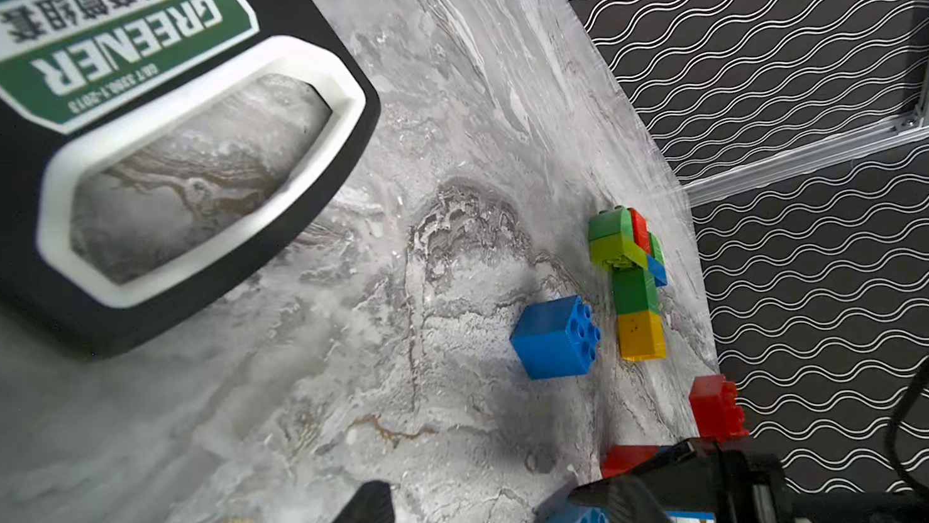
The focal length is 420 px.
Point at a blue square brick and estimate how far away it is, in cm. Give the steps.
Position in the image: (554, 337)
Edges: (515, 348), (599, 330)
Apparent size = √((599 − 515)² + (348 − 330)²) = 86 px
Actual size ≈ 5.1 cm
Distance from the camera = focal length × actual size / apparent size = 420 × 5.1 / 86 = 24.9 cm
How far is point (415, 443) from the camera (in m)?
0.180
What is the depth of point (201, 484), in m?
0.117
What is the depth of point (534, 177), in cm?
32.5
